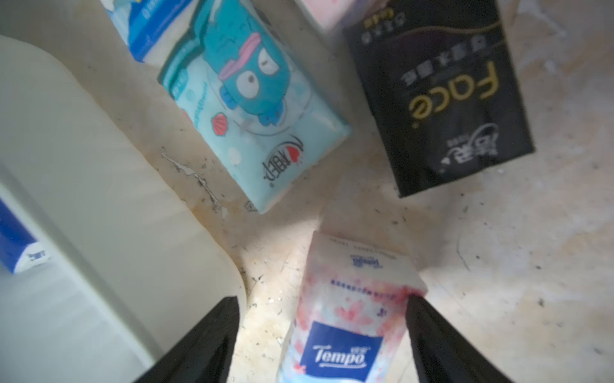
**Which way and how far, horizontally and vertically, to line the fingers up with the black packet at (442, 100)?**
Shift 42 mm to the right and 80 mm up.

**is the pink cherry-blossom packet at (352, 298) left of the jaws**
No

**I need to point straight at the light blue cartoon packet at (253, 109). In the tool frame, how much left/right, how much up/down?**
To line the gripper up with the light blue cartoon packet at (253, 109) in its own frame, it should move 24 mm to the left and 76 mm up.

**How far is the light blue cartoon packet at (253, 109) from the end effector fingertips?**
Approximately 83 mm.

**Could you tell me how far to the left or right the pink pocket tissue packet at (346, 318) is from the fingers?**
Maybe 12 mm to the right.

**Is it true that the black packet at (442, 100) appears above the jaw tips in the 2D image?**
Yes.

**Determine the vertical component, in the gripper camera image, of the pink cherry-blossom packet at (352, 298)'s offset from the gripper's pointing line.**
Offset is 16 mm up.

